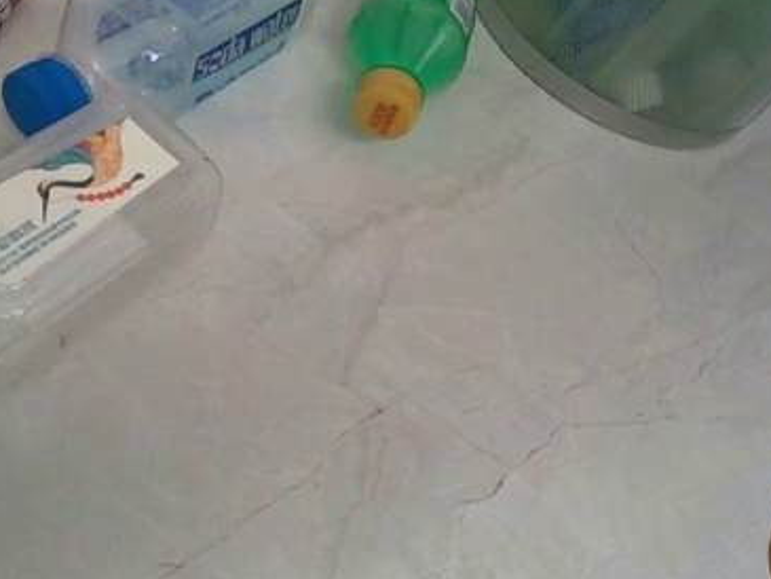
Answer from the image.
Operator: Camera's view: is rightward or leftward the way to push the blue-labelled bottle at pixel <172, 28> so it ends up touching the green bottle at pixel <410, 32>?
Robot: Rightward
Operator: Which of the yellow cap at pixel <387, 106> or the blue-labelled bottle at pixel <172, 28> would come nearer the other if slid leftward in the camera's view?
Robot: The yellow cap
